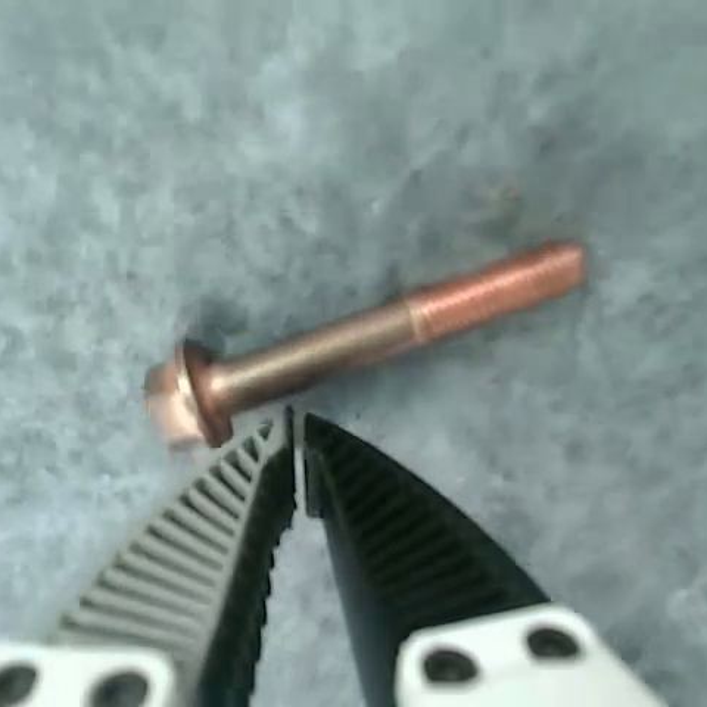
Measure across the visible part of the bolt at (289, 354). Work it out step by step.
Real size ~ 7.1 cm
Edge pixels: (152, 415), (510, 258)
Apparent size = sqrt((510 - 152)**2 + (415 - 258)**2) = 391 px
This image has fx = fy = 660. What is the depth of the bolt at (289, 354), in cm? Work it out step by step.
Distance from the camera = focal length * real size / apparent size = 660 * 7.1 / 391 = 12.0 cm
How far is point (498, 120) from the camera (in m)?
0.11
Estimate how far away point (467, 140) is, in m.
0.11
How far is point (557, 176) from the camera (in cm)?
11.3
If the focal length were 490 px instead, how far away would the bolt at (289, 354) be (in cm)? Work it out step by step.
Distance from the camera = focal length * real size / apparent size = 490 * 7.1 / 391 = 8.9 cm
